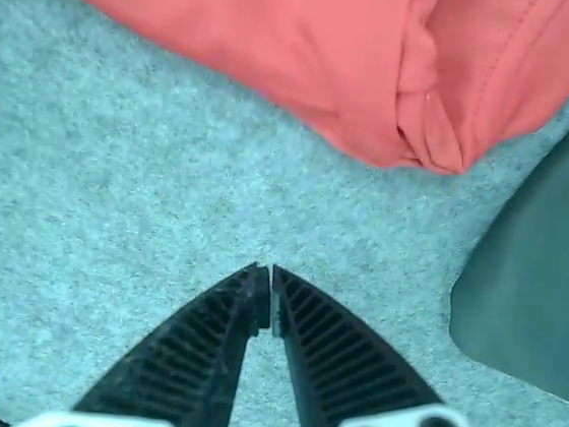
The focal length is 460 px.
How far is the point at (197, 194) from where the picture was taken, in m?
0.189 m from the camera.
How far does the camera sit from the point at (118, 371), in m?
Approximately 0.090 m.
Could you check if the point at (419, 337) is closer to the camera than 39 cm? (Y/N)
Y.
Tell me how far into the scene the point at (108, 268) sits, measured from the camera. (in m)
Roughly 0.209 m from the viewpoint.
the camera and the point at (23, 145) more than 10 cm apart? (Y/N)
Y.
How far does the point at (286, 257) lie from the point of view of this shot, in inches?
About 7.9 in.
